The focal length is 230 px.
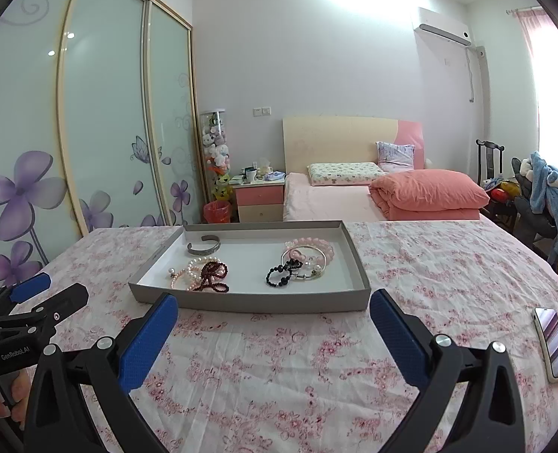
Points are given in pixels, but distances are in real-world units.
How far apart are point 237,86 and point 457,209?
2168 mm

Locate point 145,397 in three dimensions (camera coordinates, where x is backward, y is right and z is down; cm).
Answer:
(-15.3, -13.1, 17.0)

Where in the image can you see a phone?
(554, 343)

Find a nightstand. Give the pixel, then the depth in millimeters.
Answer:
[259,200], 2095 millimeters

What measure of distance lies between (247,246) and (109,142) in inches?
47.11

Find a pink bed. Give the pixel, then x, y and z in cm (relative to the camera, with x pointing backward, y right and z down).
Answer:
[350,203], at (-147.6, 47.1, -15.2)

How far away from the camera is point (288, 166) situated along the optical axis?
7.294ft

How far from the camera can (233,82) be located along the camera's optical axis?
77.97 inches

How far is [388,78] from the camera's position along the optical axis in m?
1.85

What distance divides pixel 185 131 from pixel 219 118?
0.35 metres

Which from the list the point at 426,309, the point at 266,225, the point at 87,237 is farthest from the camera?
the point at 87,237

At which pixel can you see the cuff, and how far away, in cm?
(204,244), 44.2 cm

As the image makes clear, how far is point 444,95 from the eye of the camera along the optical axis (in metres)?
1.83

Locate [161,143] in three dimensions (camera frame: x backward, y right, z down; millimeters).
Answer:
(-1532, -901, -639)

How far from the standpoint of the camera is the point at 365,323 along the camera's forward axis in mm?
241

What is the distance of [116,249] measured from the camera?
1.449 feet

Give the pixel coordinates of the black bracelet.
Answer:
(280, 275)

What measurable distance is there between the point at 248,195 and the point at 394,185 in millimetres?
1314

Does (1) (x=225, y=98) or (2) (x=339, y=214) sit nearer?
(2) (x=339, y=214)

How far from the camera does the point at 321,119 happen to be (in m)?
2.04

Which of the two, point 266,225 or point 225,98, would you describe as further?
point 225,98

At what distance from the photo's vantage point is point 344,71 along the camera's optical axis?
1.87 meters
